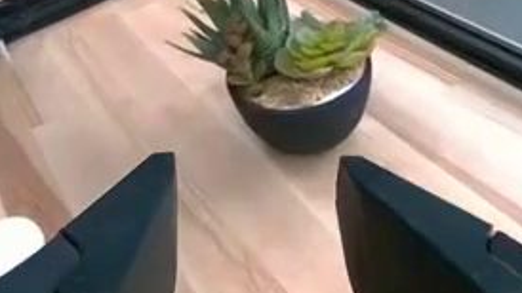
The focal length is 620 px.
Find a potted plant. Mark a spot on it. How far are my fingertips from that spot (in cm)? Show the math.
Where the fingertips would meet: at (268, 175), depth ≈ 10.9 cm
Potted plant: at (292, 59), depth ≈ 41.6 cm
Ahead = object depth − fingertip depth = 41.6 − 10.9 = 30.7 cm
Right of the fingertips ≈ 4.6 cm
Down from the fingertips ≈ -2.5 cm
Straight-line distance = √(ahead² + right² + down²) = √(30.7² + 4.6² + (-2.5)²) = 31.1 cm
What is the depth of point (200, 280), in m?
0.378
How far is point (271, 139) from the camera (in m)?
0.432
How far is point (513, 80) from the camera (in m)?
0.454
